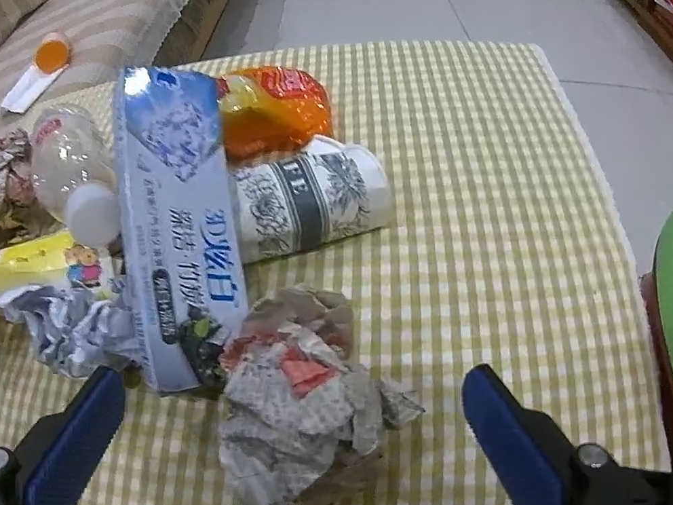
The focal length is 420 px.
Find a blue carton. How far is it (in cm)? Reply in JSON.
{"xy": [178, 220], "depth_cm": 17.4}
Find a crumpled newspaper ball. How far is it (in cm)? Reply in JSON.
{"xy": [303, 415], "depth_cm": 12.7}
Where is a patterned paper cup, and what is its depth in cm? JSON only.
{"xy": [309, 205], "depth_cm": 20.8}
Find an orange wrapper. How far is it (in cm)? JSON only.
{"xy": [275, 110], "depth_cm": 25.3}
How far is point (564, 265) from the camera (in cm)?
19.7
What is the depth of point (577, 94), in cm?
85.7
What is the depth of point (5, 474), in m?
0.06
